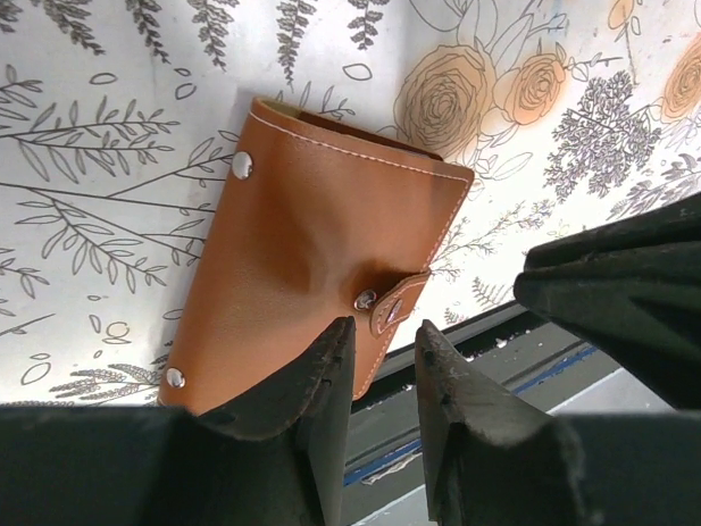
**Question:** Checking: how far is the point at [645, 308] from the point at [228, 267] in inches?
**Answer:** I get 4 inches.

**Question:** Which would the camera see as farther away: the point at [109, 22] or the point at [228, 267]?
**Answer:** The more distant is the point at [228, 267].

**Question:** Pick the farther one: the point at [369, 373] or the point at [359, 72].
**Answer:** The point at [369, 373] sits farther back.

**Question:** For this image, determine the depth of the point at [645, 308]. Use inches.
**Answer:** 4 inches from the camera.

